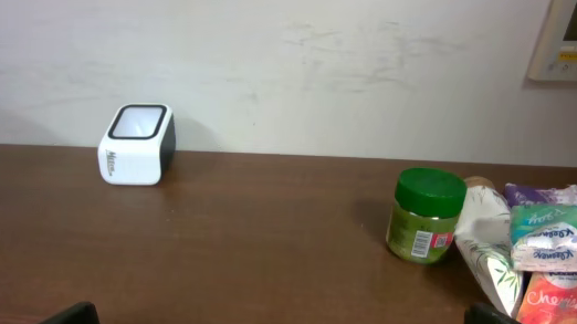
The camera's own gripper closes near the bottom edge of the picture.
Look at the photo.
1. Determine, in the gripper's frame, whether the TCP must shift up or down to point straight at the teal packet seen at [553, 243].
Down
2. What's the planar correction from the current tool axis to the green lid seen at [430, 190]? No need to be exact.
Right 14 centimeters, down 7 centimeters
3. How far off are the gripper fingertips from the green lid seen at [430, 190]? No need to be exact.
29 centimeters
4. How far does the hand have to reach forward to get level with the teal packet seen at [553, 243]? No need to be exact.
17 centimeters
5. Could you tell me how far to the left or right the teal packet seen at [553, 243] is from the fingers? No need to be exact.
Right 22 centimeters
